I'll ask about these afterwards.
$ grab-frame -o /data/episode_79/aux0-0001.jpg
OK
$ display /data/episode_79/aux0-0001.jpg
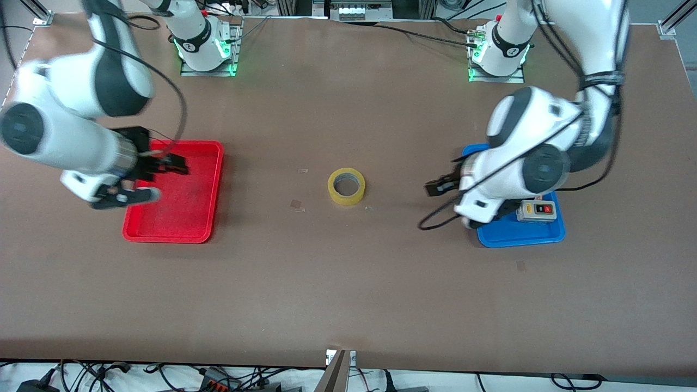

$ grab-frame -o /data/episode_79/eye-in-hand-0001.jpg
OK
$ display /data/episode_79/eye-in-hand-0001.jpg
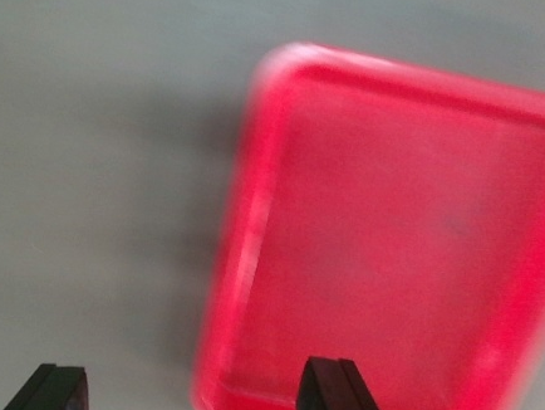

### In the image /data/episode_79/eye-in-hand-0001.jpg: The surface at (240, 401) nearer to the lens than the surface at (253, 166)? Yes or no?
no

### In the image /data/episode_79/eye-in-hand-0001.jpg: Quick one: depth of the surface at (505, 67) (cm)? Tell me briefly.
37.2 cm.

